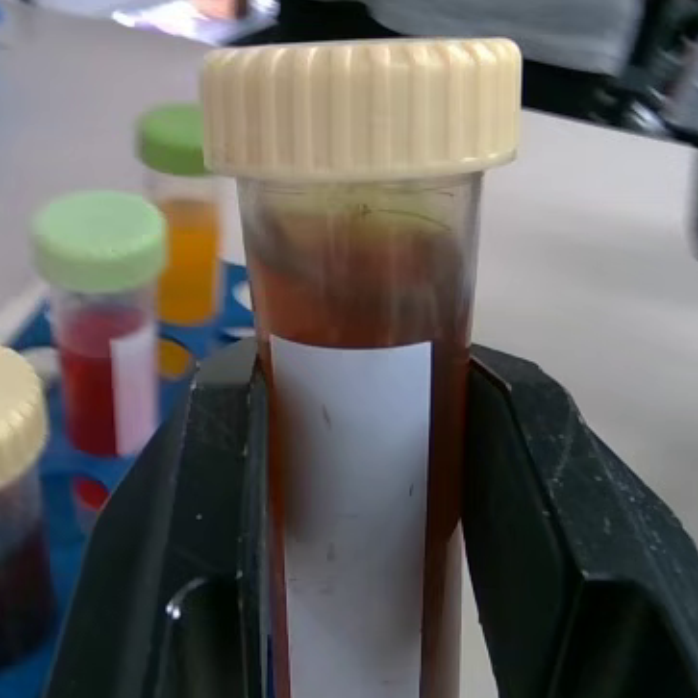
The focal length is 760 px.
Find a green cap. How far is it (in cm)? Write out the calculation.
Pixel: (97, 241)
Edge pixels: (33, 242), (166, 242)
Apparent size = 166 - 33 = 133 px
Physical size: about 3.3 cm
Depth = focal length * physical size / apparent size = 760 * 3.3 / 133 = 18.9 cm
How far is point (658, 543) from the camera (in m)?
0.061
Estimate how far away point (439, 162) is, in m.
0.069
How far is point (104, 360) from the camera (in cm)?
20.7
